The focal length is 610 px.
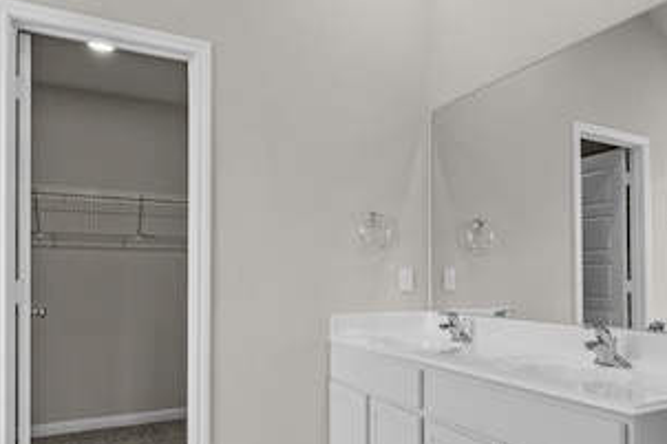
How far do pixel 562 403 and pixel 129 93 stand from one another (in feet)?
14.2

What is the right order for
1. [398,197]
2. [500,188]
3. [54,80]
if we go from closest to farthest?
1. [500,188]
2. [398,197]
3. [54,80]

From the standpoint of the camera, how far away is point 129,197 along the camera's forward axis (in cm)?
504

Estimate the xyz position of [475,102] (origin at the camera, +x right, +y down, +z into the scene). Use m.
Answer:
(0.70, -0.57, 2.88)

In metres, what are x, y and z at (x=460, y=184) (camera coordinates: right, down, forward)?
(0.65, -0.19, 2.99)

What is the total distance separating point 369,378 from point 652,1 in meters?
1.78

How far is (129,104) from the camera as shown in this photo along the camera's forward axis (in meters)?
5.13

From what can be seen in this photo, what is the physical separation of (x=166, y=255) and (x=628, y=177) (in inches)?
154

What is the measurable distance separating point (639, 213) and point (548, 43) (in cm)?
89

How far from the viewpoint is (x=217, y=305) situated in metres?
2.86

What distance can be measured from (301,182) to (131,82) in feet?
7.39

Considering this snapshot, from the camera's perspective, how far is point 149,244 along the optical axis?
5125 millimetres

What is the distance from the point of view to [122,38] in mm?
2817

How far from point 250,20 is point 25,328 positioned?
1.60m

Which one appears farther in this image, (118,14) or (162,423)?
(162,423)

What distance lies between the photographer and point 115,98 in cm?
510

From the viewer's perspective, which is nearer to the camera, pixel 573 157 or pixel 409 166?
pixel 573 157

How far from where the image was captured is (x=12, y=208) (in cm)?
264

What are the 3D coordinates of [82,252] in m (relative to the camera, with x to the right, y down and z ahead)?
(-1.73, 0.24, 4.96)

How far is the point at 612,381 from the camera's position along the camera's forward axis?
1.71 metres

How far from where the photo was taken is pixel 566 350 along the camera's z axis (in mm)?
2194

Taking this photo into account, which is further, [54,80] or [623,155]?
[54,80]

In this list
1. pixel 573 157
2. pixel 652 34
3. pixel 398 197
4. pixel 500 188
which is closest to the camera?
pixel 652 34
